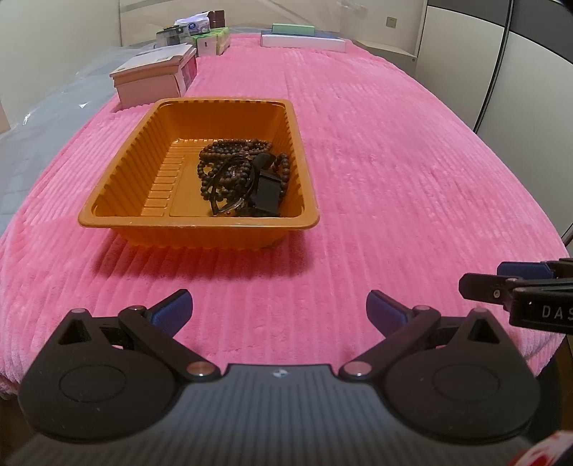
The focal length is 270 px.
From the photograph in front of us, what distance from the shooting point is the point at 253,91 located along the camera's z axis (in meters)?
0.532

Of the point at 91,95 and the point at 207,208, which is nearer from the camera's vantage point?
the point at 207,208

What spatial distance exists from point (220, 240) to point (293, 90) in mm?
459

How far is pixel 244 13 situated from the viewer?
4.340 ft

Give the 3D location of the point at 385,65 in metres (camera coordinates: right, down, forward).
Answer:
(0.399, -0.638, 0.834)

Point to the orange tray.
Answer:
(118, 211)

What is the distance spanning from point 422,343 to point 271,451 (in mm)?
60

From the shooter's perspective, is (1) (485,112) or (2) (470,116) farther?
(2) (470,116)

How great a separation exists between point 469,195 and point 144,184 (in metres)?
0.462

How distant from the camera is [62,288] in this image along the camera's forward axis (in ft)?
0.642

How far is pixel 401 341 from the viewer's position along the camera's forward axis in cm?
6.9

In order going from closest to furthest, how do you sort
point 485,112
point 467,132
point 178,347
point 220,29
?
point 178,347
point 467,132
point 220,29
point 485,112

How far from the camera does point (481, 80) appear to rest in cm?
109.7

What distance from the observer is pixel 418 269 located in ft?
0.802

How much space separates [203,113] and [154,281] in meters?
0.260

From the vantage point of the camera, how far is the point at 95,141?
0.400m

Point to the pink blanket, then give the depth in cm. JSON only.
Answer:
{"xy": [394, 179], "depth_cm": 34.6}

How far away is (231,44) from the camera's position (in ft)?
3.049

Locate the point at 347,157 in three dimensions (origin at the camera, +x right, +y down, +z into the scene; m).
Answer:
(0.094, -0.105, 0.369)
